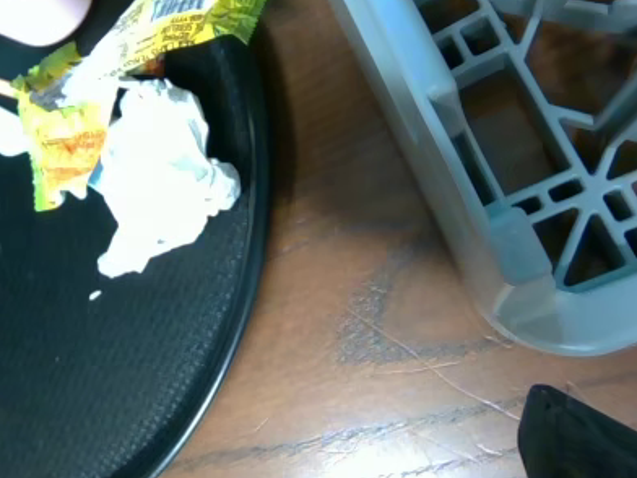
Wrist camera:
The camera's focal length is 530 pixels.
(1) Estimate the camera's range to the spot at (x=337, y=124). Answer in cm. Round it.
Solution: 23 cm
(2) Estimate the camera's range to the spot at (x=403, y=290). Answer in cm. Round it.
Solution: 21 cm
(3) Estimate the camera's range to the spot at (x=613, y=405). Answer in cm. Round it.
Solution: 19 cm
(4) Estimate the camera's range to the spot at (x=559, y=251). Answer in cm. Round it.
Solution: 19 cm
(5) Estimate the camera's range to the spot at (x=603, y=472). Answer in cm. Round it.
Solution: 8 cm
